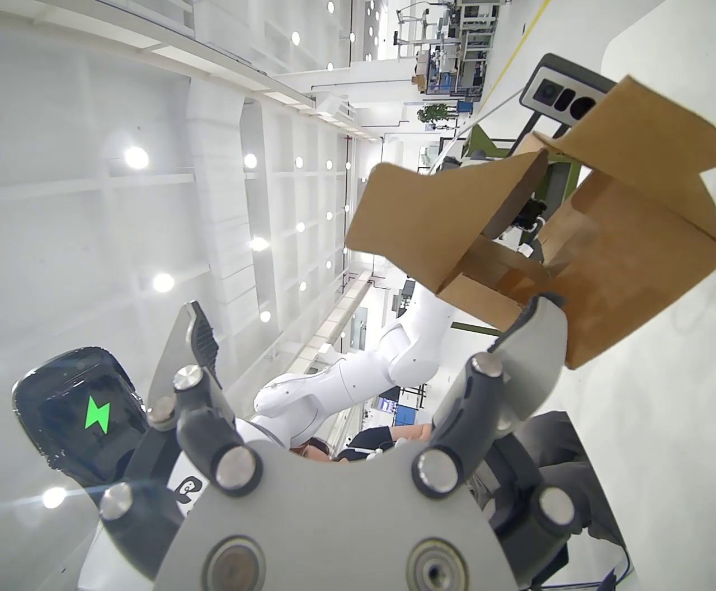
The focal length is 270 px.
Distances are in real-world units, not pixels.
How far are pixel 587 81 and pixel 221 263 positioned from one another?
4.896 metres

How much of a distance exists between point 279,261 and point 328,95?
3159 mm

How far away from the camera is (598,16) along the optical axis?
1112 millimetres

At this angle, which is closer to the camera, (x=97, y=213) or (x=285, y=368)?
(x=97, y=213)

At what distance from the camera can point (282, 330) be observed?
5.671 m

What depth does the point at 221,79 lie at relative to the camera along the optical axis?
392.1 centimetres

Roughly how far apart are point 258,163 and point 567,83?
17.332ft

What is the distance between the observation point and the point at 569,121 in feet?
0.646

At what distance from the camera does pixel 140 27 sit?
8.766 feet

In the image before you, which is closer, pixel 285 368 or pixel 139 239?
pixel 139 239

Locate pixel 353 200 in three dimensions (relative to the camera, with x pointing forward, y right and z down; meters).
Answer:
(6.967, 0.079, -2.045)

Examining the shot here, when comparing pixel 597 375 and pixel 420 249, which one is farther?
pixel 597 375

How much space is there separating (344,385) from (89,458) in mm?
416

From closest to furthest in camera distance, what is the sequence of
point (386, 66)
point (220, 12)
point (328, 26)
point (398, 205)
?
point (398, 205) < point (220, 12) < point (386, 66) < point (328, 26)

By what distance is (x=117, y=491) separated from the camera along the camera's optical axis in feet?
0.186

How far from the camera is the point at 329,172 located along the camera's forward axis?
631.4 cm

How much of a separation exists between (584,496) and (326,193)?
253.32 inches

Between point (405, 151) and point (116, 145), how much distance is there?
5.142 m

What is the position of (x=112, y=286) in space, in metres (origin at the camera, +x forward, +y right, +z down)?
(3.502, -3.247, 0.123)

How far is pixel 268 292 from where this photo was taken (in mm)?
5310

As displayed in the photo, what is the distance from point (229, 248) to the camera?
4.566m

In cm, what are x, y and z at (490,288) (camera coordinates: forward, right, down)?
(13.1, 7.1, 0.5)

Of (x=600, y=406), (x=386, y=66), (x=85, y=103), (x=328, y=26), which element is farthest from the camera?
(x=328, y=26)
